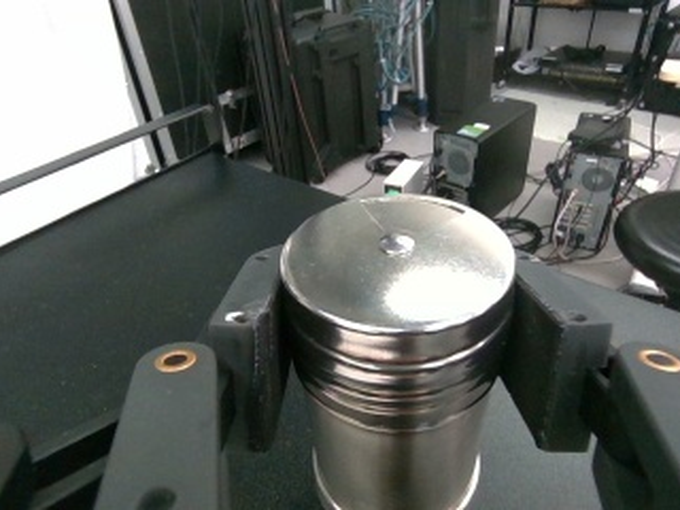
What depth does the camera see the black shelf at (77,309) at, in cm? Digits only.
19.9
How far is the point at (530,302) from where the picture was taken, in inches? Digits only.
3.1
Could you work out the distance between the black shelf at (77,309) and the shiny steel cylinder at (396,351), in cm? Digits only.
18.4
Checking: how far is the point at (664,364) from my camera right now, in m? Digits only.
0.065
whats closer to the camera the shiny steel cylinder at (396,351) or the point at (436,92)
shiny steel cylinder at (396,351)
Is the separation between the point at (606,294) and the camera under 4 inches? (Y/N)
N.
